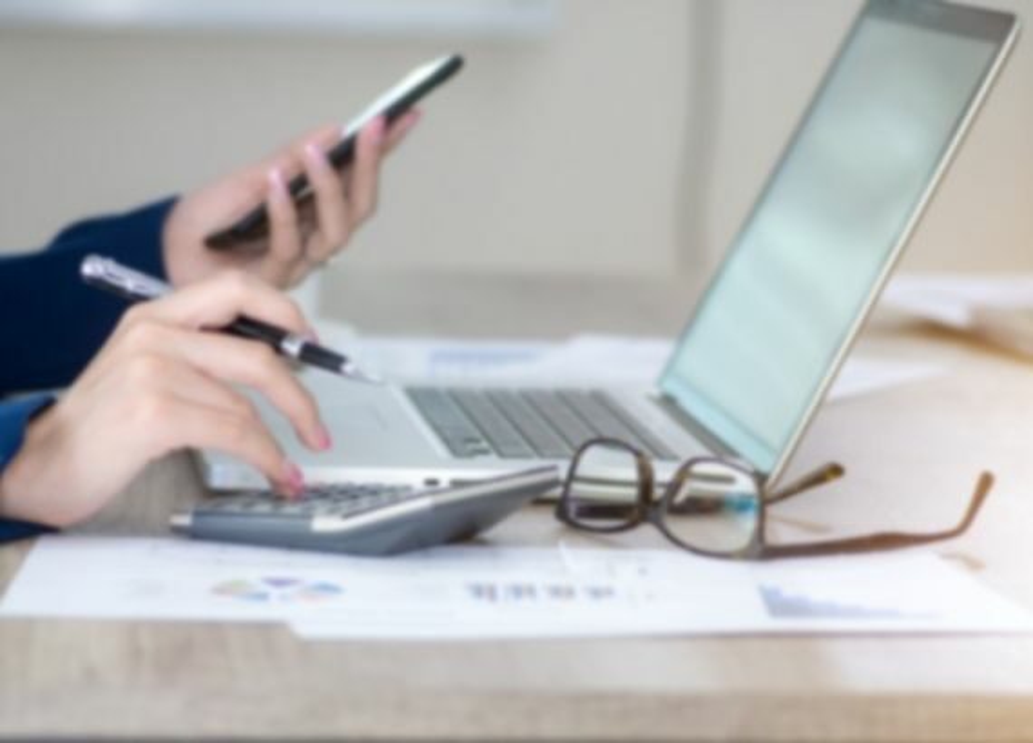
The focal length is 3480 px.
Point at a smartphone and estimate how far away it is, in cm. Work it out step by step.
Position in the image: (345, 145)
Endpoints: (212, 249), (459, 55)
Span in the image = √((459 − 212)² + (249 − 55)²) = 314 px
Physical span ≈ 14.9 cm
Depth = focal length × physical span / span in the image = 3480 × 14.9 / 314 = 165.1 cm
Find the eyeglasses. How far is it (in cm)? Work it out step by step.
Position in the image: (709, 504)
Endpoints: (564, 486), (959, 533)
Span in the image = √((959 − 564)² + (533 − 486)²) = 398 px
Physical span ≈ 15.2 cm
Depth = focal length × physical span / span in the image = 3480 × 15.2 / 398 = 132.9 cm
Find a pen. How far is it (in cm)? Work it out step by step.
Position in the image: (240, 328)
Endpoints: (80, 267), (377, 379)
Span in the image = √((377 − 80)² + (379 − 267)²) = 317 px
Physical span ≈ 12.7 cm
Depth = focal length × physical span / span in the image = 3480 × 12.7 / 317 = 139.4 cm
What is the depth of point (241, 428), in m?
1.274
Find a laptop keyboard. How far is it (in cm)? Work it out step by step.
Position in the image: (528, 421)
Endpoints: (421, 414), (675, 455)
Span in the image = √((675 − 421)² + (455 − 414)²) = 257 px
Physical span ≈ 10.8 cm
Depth = focal length × physical span / span in the image = 3480 × 10.8 / 257 = 146.2 cm
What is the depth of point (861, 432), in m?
1.531
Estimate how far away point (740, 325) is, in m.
1.511
